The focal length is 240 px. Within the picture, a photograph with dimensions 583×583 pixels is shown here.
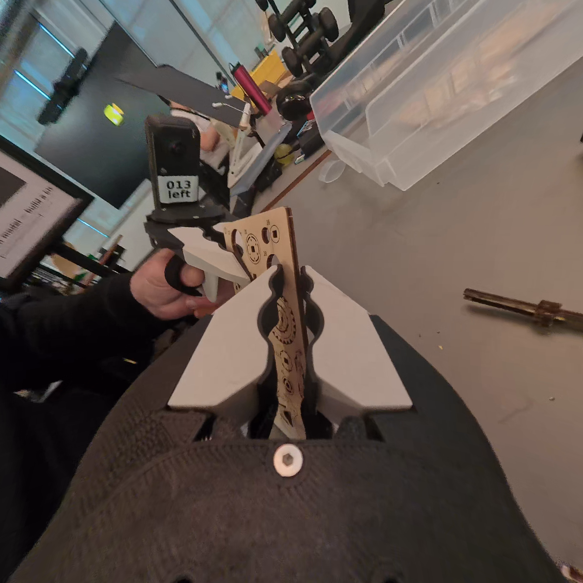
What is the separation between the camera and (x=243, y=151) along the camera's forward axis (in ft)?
3.427

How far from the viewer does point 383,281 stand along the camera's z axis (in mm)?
227

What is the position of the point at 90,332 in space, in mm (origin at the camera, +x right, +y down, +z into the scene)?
(-273, 56, 332)

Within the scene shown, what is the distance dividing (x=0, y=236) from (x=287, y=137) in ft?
1.967

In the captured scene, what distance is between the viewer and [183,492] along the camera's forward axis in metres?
0.045

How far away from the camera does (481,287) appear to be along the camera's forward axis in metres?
0.171

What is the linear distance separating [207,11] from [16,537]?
5.257 m

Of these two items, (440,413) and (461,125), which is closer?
(440,413)

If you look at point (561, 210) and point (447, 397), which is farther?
point (561, 210)

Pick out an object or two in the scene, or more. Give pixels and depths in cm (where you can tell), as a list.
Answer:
- large black screen [94, 132]: 283.6 cm
- clear plastic bin [457, 94]

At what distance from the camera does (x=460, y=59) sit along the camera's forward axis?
19.7 centimetres

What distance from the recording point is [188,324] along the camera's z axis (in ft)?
1.420

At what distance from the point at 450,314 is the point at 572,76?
248mm

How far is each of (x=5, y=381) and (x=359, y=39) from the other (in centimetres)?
118.7

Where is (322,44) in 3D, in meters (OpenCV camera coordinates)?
(0.098, -0.787, 0.778)

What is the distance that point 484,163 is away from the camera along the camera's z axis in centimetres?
22.5

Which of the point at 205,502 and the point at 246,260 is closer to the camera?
the point at 205,502

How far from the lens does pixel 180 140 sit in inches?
8.82
